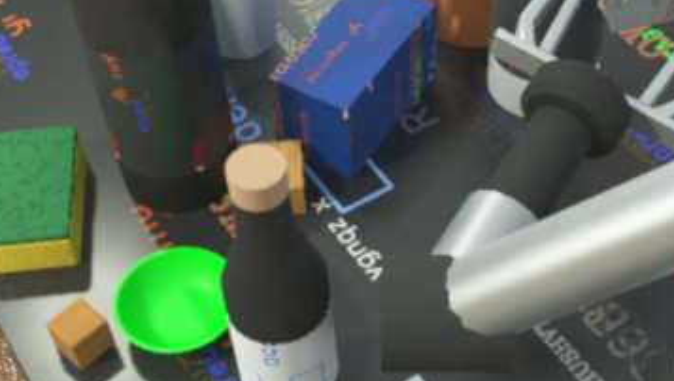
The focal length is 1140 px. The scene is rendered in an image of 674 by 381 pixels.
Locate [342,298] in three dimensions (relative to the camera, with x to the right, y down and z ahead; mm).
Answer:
(4, 76, 796)

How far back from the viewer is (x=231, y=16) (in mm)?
916

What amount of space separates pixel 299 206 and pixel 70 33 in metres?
0.28

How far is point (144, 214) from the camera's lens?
2.807 feet

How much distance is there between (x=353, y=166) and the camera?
2.818 ft

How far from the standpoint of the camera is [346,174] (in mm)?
864

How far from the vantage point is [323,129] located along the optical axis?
0.84 m

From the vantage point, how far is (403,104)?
2.944ft

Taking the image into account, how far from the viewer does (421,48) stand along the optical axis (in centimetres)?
88.6

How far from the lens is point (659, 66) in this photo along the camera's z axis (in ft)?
3.04

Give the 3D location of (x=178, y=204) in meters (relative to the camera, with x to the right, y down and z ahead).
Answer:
(-0.115, 0.010, 0.846)

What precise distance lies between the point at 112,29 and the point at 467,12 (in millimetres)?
322

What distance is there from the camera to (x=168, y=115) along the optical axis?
0.78m

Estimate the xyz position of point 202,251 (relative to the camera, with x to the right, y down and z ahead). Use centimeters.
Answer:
(-9.2, 4.2, 79.9)
